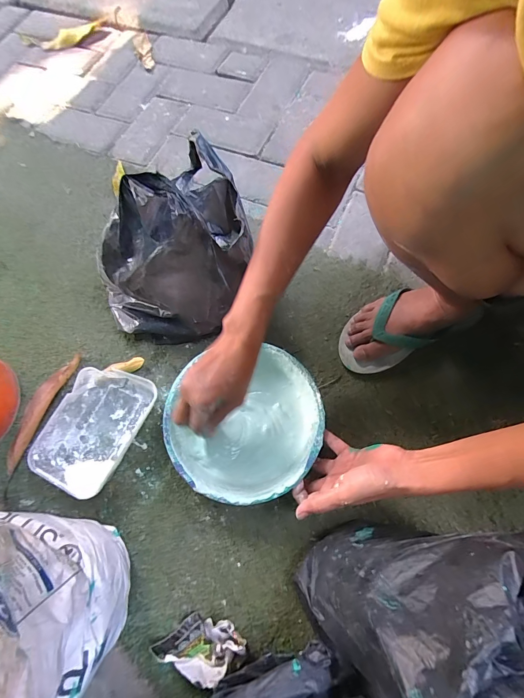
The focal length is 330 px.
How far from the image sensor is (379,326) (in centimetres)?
50.2

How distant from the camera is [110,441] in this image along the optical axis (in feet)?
1.569

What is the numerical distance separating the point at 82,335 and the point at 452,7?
56.5cm

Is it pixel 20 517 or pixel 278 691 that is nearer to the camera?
pixel 278 691

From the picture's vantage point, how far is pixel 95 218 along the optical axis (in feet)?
2.093

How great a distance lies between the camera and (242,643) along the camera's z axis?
1.178ft

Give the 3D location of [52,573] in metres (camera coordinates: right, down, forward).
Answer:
(-0.195, 0.210, 0.311)

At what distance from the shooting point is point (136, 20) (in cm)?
89.4

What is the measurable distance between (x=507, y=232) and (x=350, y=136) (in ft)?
0.605

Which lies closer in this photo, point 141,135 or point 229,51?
point 141,135

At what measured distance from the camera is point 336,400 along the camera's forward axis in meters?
0.496

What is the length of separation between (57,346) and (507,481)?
0.614 metres

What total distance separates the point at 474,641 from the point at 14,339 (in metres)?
0.665

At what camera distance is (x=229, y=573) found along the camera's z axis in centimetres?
41.6

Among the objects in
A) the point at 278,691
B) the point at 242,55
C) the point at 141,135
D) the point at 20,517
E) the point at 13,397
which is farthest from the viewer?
the point at 242,55

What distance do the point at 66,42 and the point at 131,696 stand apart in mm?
1361

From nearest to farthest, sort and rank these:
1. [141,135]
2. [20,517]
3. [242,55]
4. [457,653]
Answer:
[457,653] < [20,517] < [141,135] < [242,55]

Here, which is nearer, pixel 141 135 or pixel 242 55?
pixel 141 135

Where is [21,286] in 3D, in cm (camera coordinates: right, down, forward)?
(-42.5, -11.1, 58.9)

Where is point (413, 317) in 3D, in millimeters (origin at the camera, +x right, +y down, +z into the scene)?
(224, -46, 494)

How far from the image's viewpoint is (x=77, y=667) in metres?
0.303

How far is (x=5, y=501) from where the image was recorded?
18.18 inches

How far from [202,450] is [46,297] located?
0.401m
